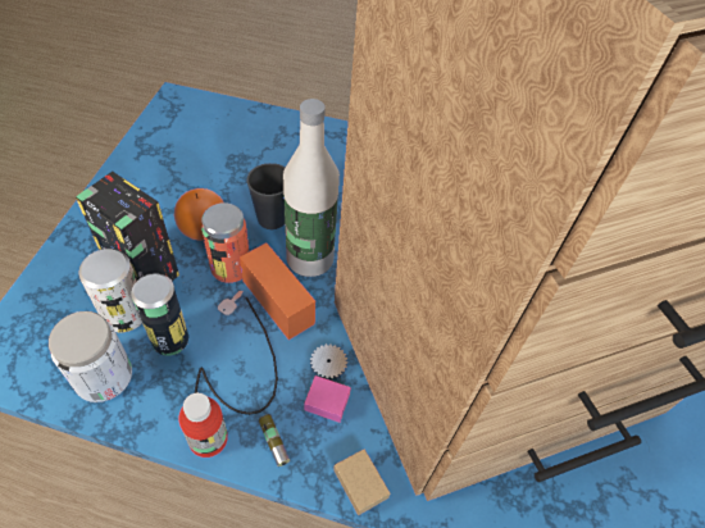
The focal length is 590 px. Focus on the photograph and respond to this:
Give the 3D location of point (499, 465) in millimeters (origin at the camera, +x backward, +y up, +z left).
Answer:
(-713, -238, -172)

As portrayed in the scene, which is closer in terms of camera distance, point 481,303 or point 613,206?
point 613,206

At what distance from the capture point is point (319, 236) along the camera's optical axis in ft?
2.78

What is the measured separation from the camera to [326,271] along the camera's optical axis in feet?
3.05

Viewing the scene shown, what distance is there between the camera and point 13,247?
1.92 m

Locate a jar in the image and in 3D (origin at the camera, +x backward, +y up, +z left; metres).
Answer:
(224, 241), at (-0.822, 0.032, 0.180)

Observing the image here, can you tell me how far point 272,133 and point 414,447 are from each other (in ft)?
2.18

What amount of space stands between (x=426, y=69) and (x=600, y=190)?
0.17m

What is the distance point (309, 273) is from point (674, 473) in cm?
55.5

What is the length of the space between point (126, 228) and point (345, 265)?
28.8cm

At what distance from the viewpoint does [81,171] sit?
2.15 metres

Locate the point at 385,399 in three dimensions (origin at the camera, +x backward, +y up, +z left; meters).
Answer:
(-0.761, -0.172, -0.041)

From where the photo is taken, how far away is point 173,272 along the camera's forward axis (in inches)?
35.01

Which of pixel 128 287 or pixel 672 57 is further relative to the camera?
pixel 128 287

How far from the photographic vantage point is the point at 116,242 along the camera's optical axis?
787 mm

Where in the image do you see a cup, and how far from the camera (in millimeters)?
(268,185), 964 millimeters

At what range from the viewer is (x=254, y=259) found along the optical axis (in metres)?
0.86

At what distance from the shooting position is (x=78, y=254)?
3.013ft

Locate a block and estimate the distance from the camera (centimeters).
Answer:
[278,291], 82.8 centimeters

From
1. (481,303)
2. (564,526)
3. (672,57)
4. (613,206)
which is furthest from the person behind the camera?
(564,526)
